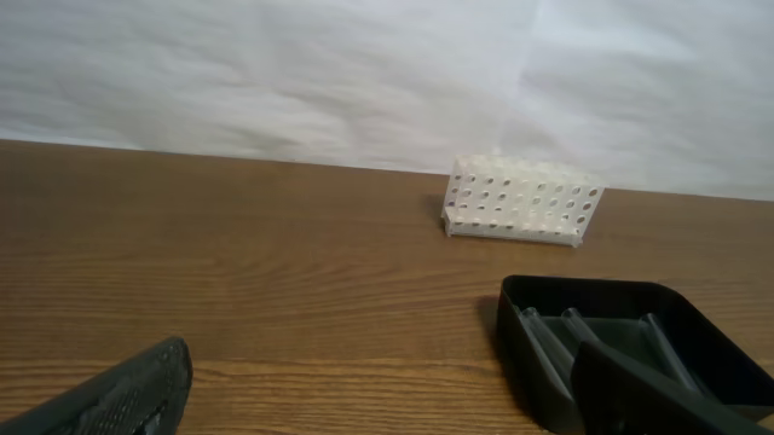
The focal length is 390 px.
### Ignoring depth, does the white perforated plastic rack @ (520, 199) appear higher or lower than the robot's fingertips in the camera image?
Higher.

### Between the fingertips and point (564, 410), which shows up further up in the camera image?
The fingertips.

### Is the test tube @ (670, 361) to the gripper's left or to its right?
Right.

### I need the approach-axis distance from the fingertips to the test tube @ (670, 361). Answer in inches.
7.4 in.

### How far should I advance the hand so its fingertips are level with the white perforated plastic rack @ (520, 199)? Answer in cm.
37.6 cm.

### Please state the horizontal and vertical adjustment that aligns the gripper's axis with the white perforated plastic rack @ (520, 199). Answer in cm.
Right 16.3 cm / down 11.8 cm.

